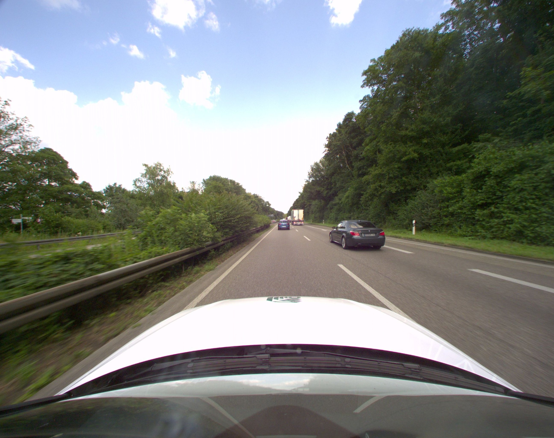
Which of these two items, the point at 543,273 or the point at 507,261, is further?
the point at 507,261

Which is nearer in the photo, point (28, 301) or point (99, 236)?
point (28, 301)

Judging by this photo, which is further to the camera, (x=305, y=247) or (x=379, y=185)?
(x=379, y=185)

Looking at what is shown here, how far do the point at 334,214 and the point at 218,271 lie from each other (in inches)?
1684

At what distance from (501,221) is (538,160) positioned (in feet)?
9.99

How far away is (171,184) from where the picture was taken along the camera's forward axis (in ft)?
121

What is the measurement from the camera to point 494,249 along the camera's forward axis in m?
8.52

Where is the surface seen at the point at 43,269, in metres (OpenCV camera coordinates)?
(-3.25, 0.69, 2.84)

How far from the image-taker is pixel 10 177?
2639cm

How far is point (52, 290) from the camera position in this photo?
2446mm

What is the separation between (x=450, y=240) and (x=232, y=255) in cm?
1173

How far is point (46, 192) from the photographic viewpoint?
2907 centimetres

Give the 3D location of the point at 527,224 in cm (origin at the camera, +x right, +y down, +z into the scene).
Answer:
(1087, 27, 913)

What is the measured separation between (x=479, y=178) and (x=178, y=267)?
633 inches

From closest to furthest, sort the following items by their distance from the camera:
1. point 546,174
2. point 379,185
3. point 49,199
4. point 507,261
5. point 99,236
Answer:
point 99,236, point 507,261, point 546,174, point 379,185, point 49,199

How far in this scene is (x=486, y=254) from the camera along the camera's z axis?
8.14 meters

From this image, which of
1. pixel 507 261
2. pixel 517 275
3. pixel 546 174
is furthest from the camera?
pixel 546 174

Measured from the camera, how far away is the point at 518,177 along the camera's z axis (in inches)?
379

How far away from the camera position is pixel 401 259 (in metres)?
7.60

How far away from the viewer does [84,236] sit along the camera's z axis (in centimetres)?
1970

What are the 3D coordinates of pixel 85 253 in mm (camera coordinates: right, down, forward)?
(-3129, 562, 3314)

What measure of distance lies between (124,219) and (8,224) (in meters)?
16.8

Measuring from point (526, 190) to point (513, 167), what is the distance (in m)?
1.55
